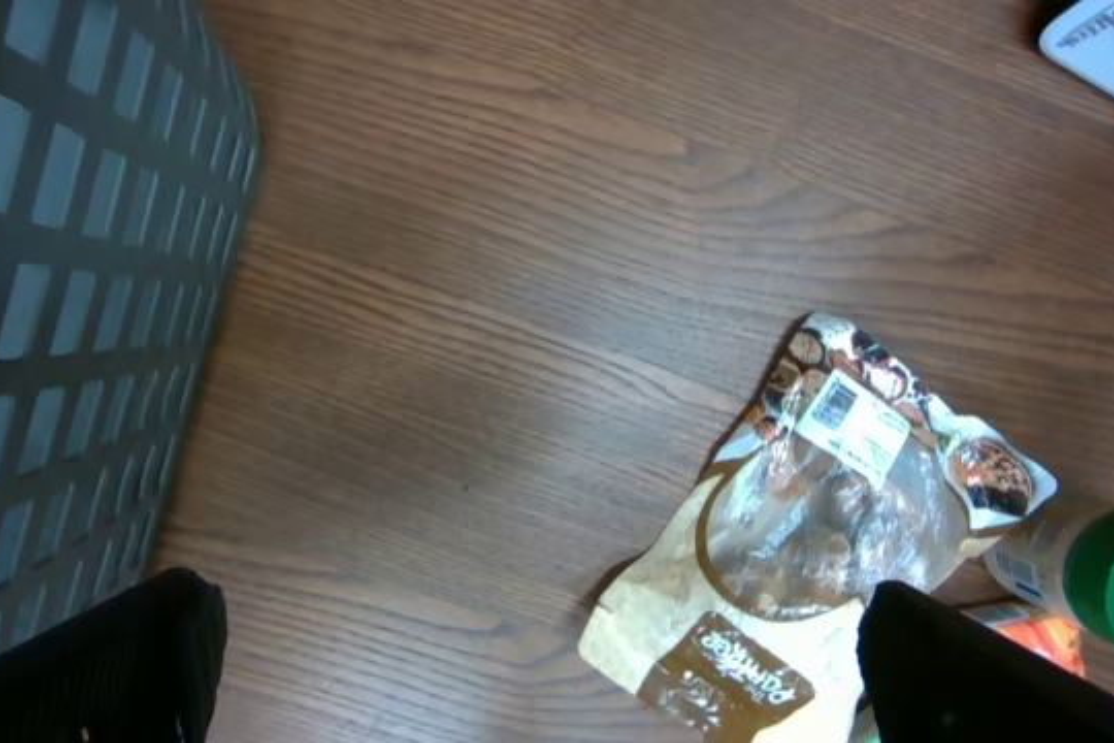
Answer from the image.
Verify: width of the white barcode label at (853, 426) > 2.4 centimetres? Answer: Yes.
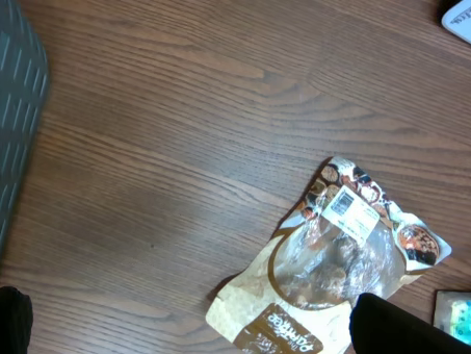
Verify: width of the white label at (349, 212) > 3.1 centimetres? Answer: Yes.
